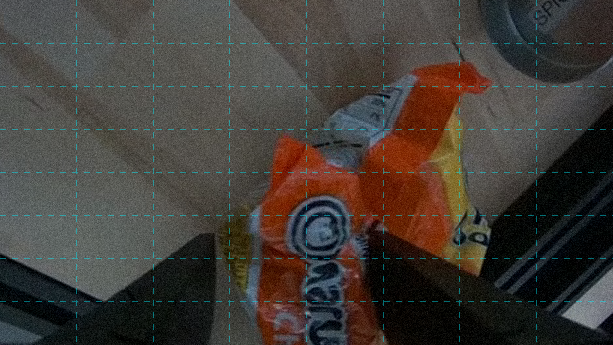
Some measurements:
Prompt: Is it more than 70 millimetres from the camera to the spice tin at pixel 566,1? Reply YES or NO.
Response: YES

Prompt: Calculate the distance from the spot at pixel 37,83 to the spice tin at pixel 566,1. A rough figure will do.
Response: 149 millimetres

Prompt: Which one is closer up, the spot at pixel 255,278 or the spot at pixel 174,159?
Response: The spot at pixel 255,278

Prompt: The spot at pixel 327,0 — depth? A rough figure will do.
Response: 128 millimetres

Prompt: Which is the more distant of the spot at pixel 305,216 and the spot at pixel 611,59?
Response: The spot at pixel 611,59

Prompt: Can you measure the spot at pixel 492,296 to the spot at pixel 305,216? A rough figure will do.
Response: 35 millimetres

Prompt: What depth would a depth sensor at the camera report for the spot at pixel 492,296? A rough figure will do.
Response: 74 millimetres

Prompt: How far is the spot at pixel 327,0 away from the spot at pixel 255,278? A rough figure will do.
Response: 84 millimetres

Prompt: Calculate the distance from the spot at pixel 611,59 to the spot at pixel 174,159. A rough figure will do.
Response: 125 millimetres

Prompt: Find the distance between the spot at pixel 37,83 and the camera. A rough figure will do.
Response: 104 millimetres

